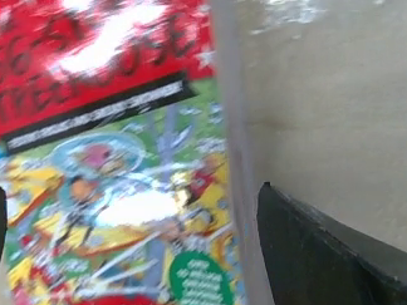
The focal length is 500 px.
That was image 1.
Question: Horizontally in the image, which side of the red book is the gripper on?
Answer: right

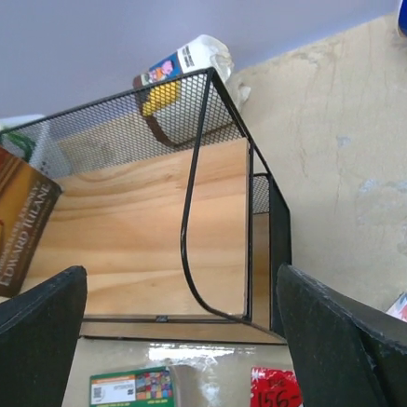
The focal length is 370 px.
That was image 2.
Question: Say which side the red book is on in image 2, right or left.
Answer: right

